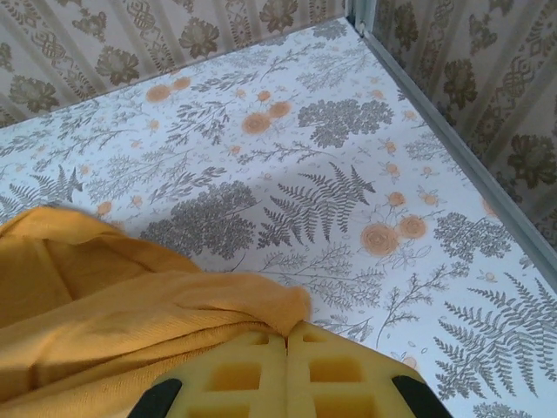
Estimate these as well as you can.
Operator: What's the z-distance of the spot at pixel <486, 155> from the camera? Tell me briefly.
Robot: Around 17.7 inches.
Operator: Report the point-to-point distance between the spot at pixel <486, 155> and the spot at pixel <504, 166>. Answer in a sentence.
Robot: That's roughly 1.2 inches.
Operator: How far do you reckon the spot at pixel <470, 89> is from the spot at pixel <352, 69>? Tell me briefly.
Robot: roughly 6.7 inches
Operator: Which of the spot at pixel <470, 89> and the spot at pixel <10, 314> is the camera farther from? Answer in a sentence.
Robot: The spot at pixel <470, 89> is further away.
